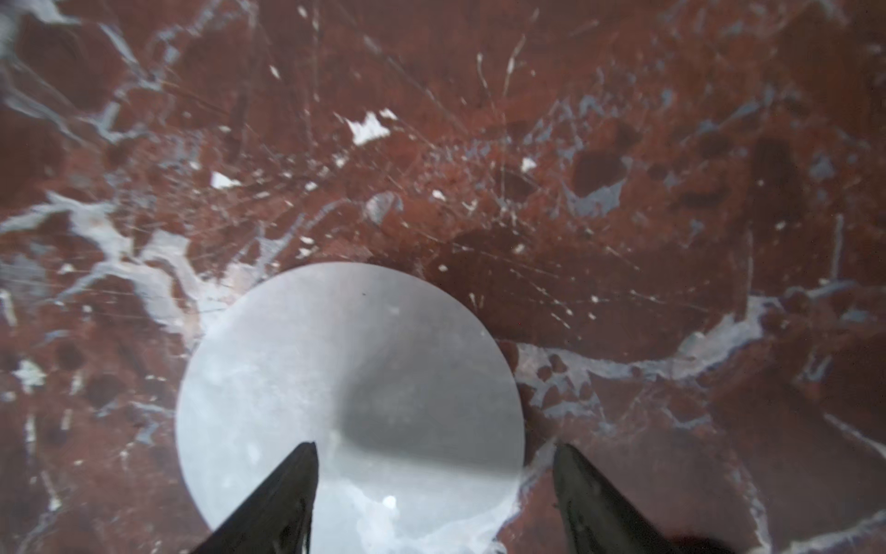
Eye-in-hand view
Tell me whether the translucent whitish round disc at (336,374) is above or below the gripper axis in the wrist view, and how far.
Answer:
up by 12 mm
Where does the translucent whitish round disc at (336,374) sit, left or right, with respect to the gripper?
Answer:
left
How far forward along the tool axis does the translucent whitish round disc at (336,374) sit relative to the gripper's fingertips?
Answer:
20 mm
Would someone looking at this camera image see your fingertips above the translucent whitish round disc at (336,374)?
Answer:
no
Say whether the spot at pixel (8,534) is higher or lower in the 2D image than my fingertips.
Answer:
lower
